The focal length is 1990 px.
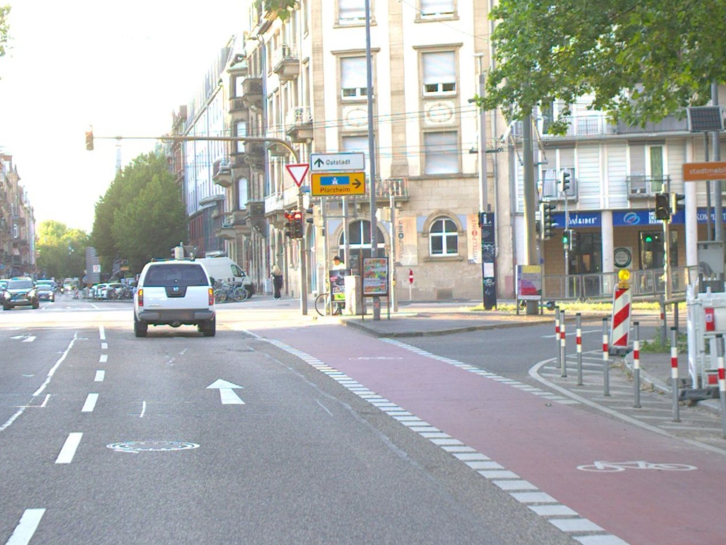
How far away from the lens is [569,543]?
10897 mm

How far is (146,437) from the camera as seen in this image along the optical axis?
17380 millimetres

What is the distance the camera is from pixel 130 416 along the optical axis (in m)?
19.6

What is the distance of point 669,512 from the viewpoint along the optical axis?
40.2ft

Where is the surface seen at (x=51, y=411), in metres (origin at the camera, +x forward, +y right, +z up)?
(20.37, -3.19, -1.42)

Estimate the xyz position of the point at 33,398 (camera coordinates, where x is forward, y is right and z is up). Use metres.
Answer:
(22.43, -3.72, -1.41)

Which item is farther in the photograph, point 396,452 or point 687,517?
point 396,452

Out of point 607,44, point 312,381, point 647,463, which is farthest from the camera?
point 607,44

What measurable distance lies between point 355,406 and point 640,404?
309cm

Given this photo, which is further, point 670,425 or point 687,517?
point 670,425

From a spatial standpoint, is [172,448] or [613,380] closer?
[172,448]

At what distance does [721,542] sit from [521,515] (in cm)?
153

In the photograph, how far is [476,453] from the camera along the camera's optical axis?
52.6 ft

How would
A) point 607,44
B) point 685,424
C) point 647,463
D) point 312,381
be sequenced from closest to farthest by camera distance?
1. point 647,463
2. point 685,424
3. point 312,381
4. point 607,44

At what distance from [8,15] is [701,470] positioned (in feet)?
157

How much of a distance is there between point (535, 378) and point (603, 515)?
14.4 meters

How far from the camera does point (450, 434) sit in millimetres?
17756

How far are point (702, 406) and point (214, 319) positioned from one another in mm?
26335

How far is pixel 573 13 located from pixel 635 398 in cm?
2287

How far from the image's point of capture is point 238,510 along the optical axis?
1229 centimetres

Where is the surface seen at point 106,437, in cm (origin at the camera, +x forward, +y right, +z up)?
(1738, -224, -143)

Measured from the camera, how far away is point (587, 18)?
44.0 m

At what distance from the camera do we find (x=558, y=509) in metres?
12.5
